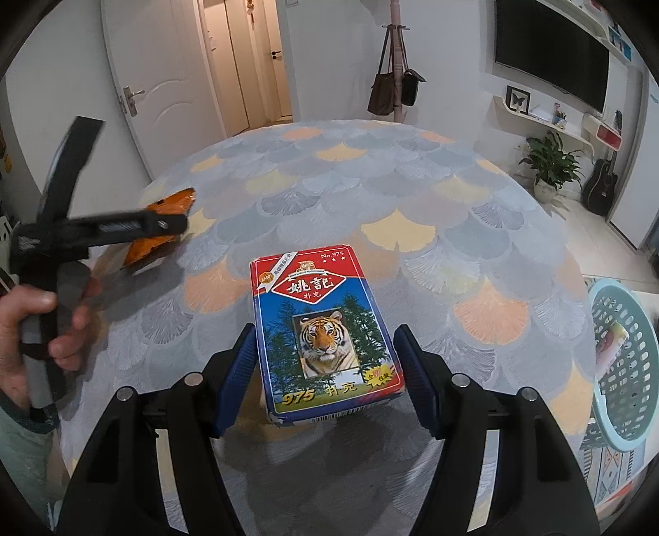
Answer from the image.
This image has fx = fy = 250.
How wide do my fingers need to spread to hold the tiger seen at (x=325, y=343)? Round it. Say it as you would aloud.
two centimetres
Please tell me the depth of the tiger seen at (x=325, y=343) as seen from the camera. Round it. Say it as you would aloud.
ten centimetres
